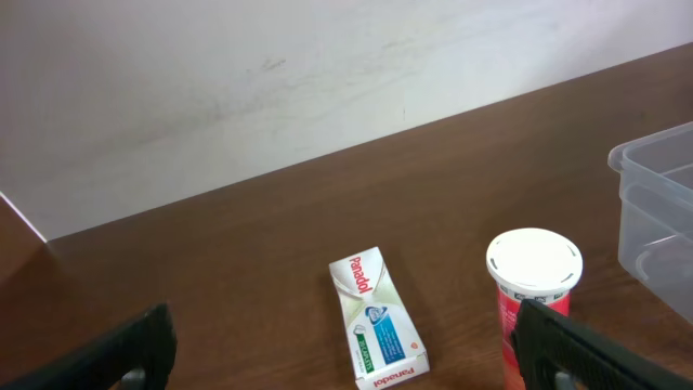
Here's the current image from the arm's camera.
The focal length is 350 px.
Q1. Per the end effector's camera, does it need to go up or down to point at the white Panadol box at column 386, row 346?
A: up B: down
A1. B

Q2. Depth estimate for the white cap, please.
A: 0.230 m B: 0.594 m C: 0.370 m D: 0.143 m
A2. D

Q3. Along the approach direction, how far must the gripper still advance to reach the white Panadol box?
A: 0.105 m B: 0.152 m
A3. A

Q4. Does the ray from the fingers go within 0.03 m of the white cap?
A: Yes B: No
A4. B

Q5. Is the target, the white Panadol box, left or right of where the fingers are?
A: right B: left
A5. A

